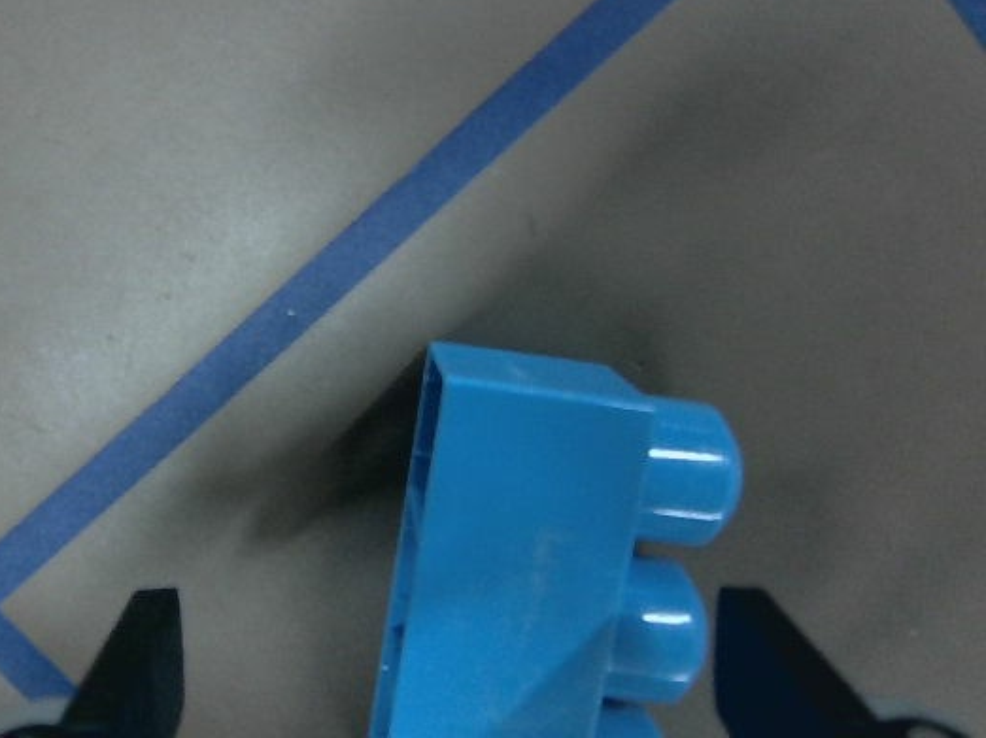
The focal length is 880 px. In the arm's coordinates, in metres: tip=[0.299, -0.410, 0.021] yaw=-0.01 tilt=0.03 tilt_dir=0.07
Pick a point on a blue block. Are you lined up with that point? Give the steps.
Blue block: pixel (529, 625)
Spot straight below the gripper: (454, 602)
Gap right in the picture ≈ 0.013 m
Gap up in the picture ≈ -0.002 m
Picture right, in the arm's axes = (cos(yaw), sin(yaw)) = (cos(-0.01), sin(-0.01)) = (1.000, -0.010)
Picture up, in the arm's axes = (-sin(yaw), cos(yaw)) = (0.010, 1.000)
Move = gap right × picture right + gap up × picture up = 0.013 × (1.000, -0.010) + (-0.002) × (0.010, 1.000) = (0.013, -0.002) m
Goal = tip + move = (0.299, -0.410) + (0.013, -0.002) = (0.312, -0.412) m
Length of the move = √(0.013² + (-0.002)²) = 0.013 m
Lined up (within 0.02 m)? 0.013 < 0.02, so yes
